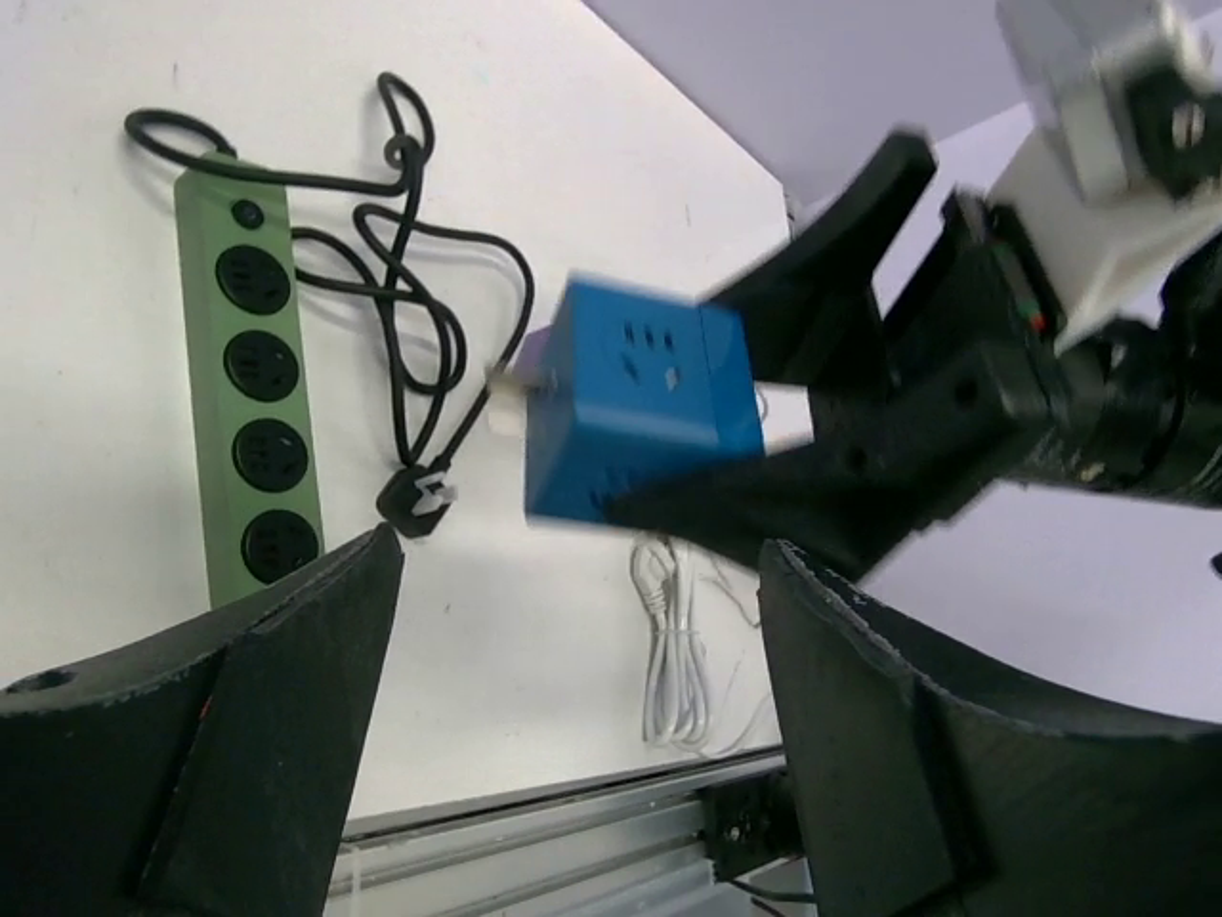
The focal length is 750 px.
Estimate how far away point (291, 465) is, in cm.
36.4
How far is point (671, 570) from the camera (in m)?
0.582
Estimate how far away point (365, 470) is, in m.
0.428
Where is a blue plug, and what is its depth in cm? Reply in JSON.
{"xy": [642, 400], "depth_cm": 21.1}
